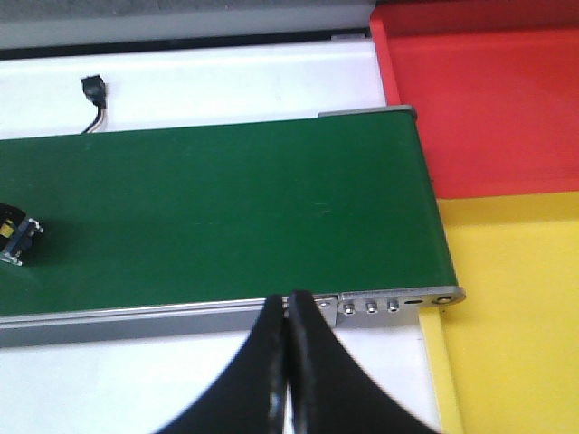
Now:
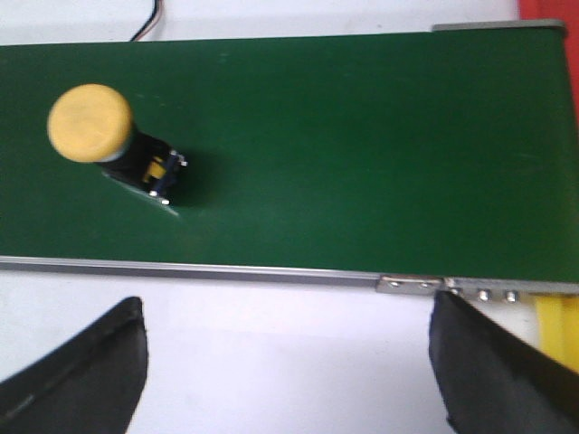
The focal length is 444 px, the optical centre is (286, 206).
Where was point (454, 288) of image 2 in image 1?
[346, 304]
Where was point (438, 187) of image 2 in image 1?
[327, 225]
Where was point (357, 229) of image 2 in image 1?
[265, 263]
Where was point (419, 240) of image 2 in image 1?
[315, 266]
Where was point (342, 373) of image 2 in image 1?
hidden
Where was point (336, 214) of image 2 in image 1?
[247, 253]
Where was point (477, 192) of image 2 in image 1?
[357, 226]
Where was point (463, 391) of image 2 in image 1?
on the gripper
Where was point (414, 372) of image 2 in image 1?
hidden
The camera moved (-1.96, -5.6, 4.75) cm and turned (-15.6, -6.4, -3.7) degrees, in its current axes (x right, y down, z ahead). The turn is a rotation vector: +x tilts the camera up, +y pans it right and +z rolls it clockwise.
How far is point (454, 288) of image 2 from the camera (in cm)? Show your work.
Same point in image 1: (346, 304)
Lens distortion: small
Without the rotation = (346, 304) rotated by (15.6, 6.4, 3.7) degrees = (393, 187)
Disparity in y = 187 - 288 = -101 px
Pixels from centre = 187 - 206 = -19 px
Depth = (focal length * move down - pixels from centre * move ahead) / disparity = (444 * (-5.6) - (-19) * 4.75) / (-101) = (-2486.4 - (-90.25)) / (-101) = -2396.15 / (-101) = 23.7 cm
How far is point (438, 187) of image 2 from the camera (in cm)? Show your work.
Same point in image 1: (327, 225)
Lens distortion: small
Without the rotation = (327, 225) rotated by (15.6, 6.4, 3.7) degrees = (382, 106)
Disparity in y = 106 - 187 = -81 px
Pixels from centre = 106 - 206 = -100 px
Depth = (focal length * move down - pixels from centre * move ahead) / disparity = (444 * (-5.6) - (-100) * 4.75) / (-81) = (-2486.4 - (-475)) / (-81) = -2011.4 / (-81) = 24.8 cm
